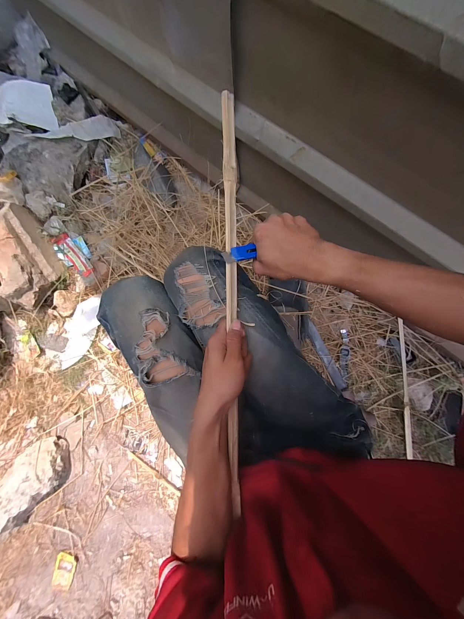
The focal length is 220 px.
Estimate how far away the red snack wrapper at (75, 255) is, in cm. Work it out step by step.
Opposite edges: (64, 233), (85, 277)
Real size ≈ 18.7 cm
Size in the image = √((85 - 64)² + (277 - 233)²) = 49 px
Depth = focal length · real size / size in the image = 220 · 18.7 / 49 = 84.0 cm
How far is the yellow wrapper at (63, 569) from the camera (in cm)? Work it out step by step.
Opposite edges: (69, 553), (59, 589)
Real size ≈ 12.6 cm
Size in the image = √((69 - 59)² + (589 - 553)²) = 37 px
Depth = focal length · real size / size in the image = 220 · 12.6 / 37 = 74.9 cm
